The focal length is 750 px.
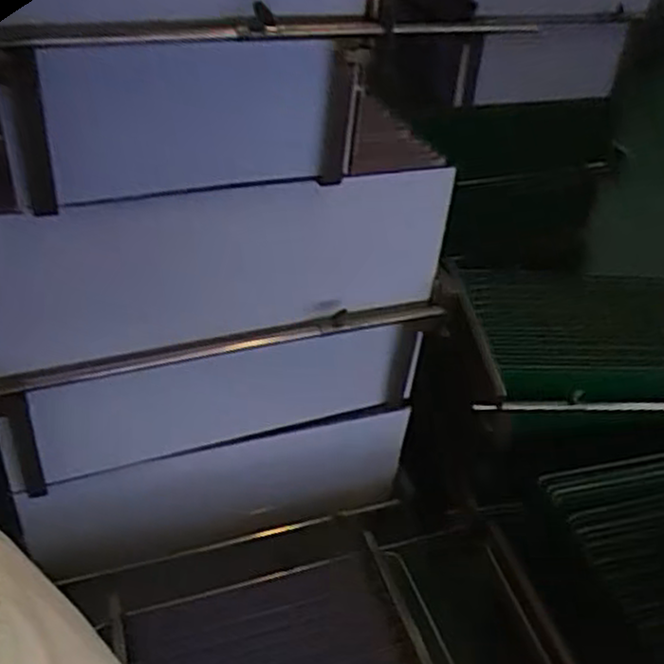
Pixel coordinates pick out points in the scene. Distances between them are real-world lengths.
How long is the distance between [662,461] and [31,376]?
0.885 meters

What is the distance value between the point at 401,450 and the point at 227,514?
0.296 metres

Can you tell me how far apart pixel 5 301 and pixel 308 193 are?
13.19 inches

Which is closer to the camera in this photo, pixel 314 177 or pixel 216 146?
pixel 216 146

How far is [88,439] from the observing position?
3.024 ft

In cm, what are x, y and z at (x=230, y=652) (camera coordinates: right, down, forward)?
(-14.6, 45.7, 107.0)

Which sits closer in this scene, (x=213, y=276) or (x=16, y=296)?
(x=16, y=296)

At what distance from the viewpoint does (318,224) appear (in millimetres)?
873

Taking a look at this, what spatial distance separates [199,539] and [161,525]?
8.5 cm

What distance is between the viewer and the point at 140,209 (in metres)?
0.752

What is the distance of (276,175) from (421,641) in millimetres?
681

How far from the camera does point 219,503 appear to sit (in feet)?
3.798

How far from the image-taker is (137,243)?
788 millimetres

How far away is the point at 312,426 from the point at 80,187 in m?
0.521

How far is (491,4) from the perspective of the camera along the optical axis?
120.2 cm

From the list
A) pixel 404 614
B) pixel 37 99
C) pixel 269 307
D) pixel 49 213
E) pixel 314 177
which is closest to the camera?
pixel 37 99

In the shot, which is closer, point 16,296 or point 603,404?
point 16,296

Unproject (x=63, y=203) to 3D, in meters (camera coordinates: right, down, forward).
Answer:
(-0.254, -0.121, 0.717)

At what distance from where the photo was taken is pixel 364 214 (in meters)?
0.890

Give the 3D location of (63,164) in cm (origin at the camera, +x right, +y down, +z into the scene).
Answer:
(-24.4, -15.2, 68.8)

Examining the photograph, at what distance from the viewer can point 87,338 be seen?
2.732ft

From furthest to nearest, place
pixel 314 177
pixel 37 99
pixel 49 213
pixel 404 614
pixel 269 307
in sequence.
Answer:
1. pixel 404 614
2. pixel 269 307
3. pixel 314 177
4. pixel 49 213
5. pixel 37 99

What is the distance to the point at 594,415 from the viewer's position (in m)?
1.176
